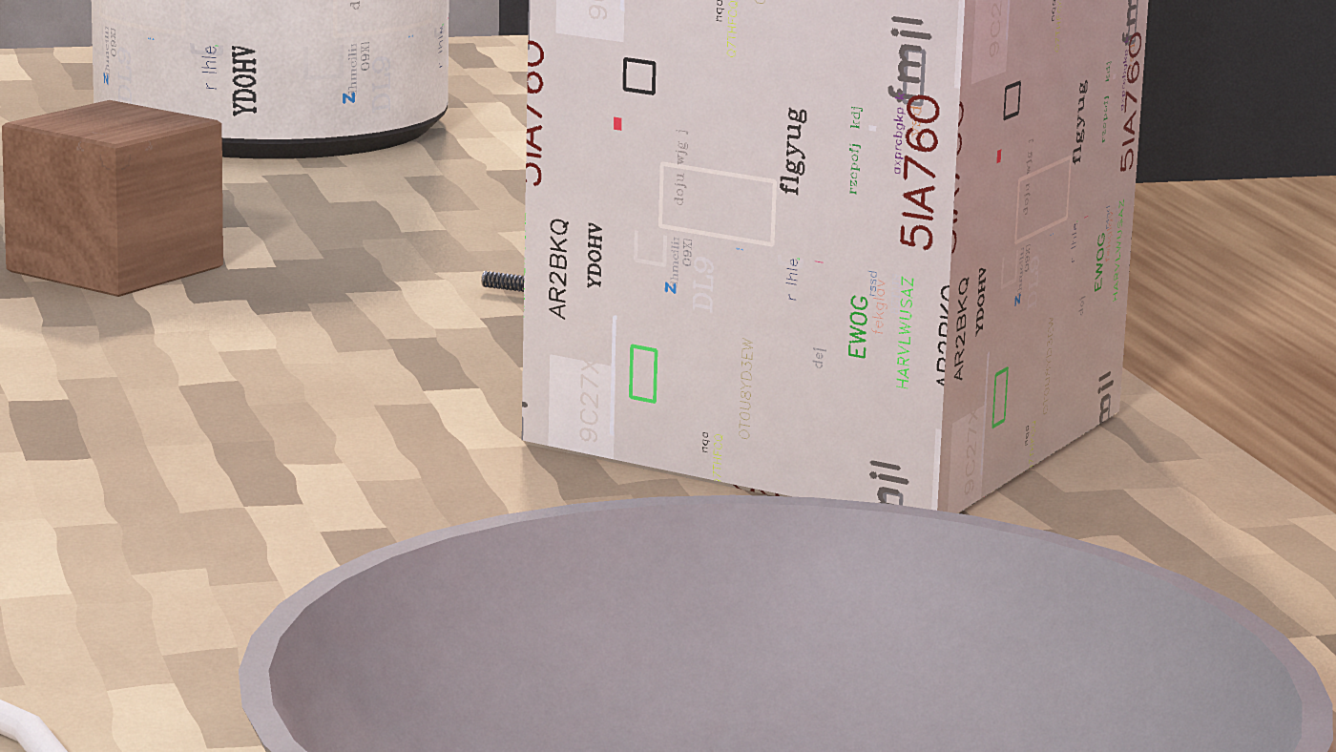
- the cube at (113, 197) distance from lens: 554mm
- the surface at (916, 492) depth value: 454mm
- sensor-to-surface at (1095, 532) distance: 456mm
